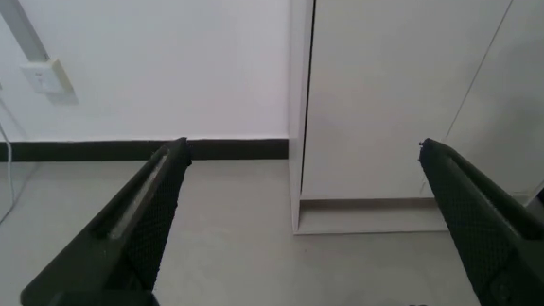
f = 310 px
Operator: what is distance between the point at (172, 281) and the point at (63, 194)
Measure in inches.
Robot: Approximately 14.0 in
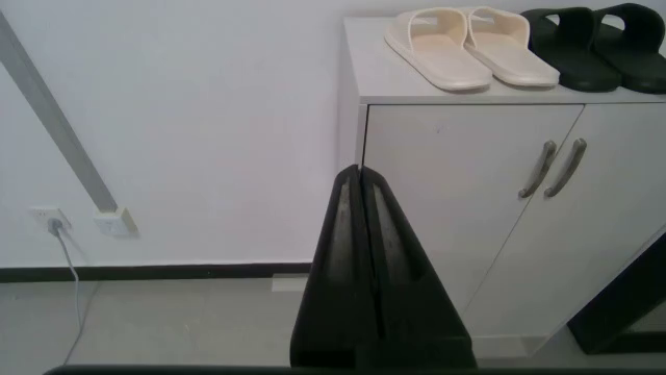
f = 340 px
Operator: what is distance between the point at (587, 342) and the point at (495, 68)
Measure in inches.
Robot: Approximately 31.8 in
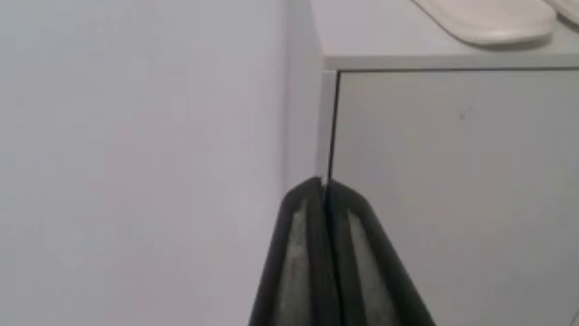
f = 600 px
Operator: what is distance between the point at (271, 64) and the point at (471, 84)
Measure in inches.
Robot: Approximately 11.5 in
